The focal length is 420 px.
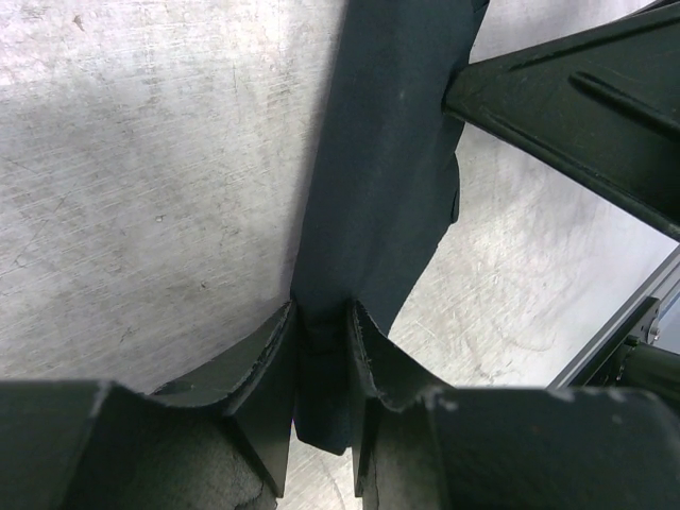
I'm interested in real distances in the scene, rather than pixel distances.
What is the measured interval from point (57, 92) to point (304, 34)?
7.3 centimetres

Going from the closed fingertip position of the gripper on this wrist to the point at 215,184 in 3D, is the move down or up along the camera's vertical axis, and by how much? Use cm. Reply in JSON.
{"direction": "up", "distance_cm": 4.0}

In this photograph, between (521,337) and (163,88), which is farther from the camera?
(521,337)

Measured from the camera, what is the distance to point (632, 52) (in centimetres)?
11.6

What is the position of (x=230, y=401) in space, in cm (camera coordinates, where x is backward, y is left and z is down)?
(-6.5, 1.7, 2.2)

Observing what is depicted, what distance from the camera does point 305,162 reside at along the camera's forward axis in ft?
0.469

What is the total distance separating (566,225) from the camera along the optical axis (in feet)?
0.920

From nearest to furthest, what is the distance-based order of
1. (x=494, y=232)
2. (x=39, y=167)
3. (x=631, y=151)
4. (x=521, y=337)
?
1. (x=39, y=167)
2. (x=631, y=151)
3. (x=494, y=232)
4. (x=521, y=337)

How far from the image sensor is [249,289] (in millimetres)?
140

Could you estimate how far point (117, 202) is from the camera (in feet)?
0.360

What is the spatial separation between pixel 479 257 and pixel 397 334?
0.216 feet

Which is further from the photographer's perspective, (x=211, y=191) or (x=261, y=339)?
(x=211, y=191)

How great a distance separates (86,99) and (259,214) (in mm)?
56

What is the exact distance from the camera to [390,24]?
12.4cm

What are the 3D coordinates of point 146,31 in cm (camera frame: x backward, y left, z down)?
(-10.5, 4.9, -5.8)

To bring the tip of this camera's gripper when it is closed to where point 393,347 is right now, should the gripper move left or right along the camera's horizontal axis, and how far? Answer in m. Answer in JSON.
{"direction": "right", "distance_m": 0.018}

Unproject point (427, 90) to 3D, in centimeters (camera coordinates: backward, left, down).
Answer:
(-13.6, -2.9, -5.5)

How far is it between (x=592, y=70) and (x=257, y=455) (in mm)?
133

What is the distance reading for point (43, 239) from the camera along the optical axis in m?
0.101

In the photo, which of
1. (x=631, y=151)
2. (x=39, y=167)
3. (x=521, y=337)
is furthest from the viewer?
(x=521, y=337)

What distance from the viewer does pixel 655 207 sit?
120 mm

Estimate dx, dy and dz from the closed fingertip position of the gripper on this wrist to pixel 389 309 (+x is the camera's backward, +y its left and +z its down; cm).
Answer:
(-2.0, -2.6, 0.3)

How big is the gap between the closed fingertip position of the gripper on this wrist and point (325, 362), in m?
0.020

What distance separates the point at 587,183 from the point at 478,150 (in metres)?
0.085

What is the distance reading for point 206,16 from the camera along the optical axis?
0.372ft

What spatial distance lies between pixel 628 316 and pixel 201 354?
432mm
